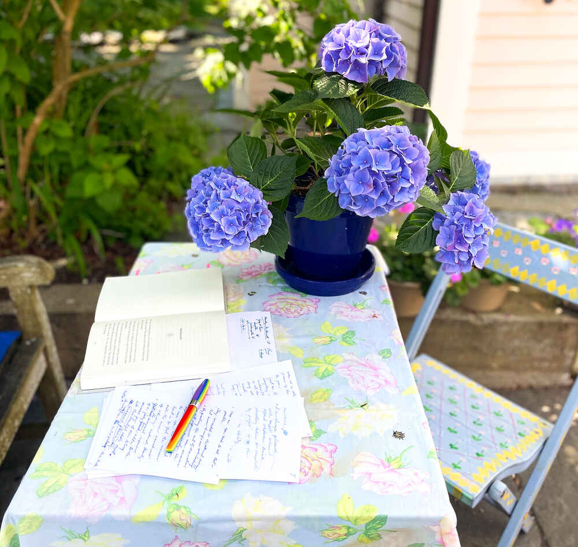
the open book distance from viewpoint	1.5 meters
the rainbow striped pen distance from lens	1.3 meters
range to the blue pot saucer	1.6 meters
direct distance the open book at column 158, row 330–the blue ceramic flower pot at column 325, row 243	0.3 meters
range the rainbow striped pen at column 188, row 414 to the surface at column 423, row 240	0.5 meters
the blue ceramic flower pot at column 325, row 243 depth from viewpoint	1.6 meters
